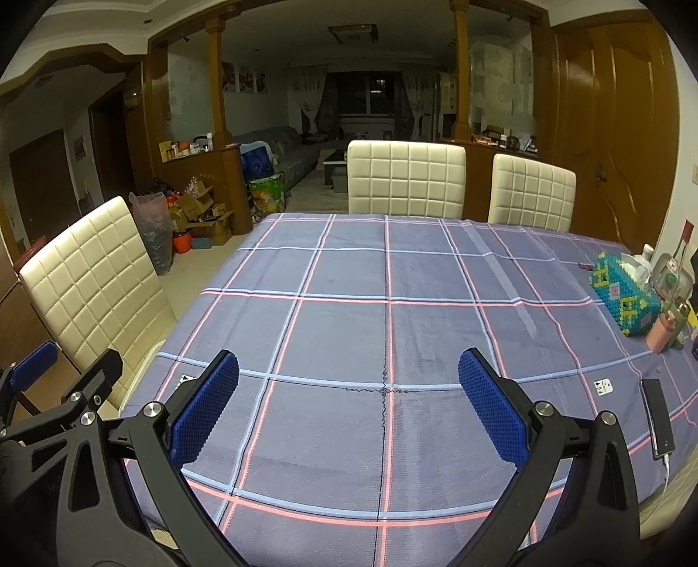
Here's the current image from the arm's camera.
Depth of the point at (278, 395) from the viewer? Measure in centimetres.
30.1

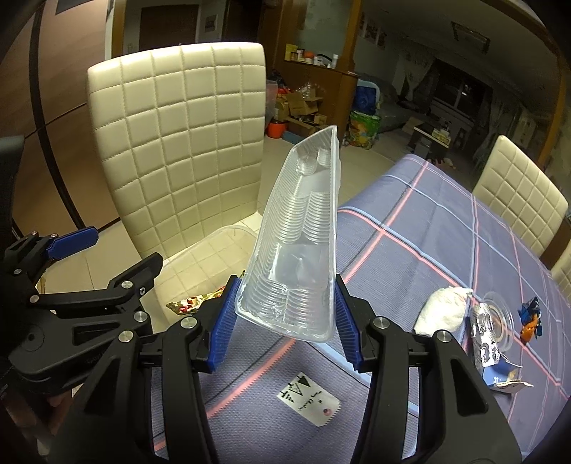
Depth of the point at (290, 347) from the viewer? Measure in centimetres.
14.9

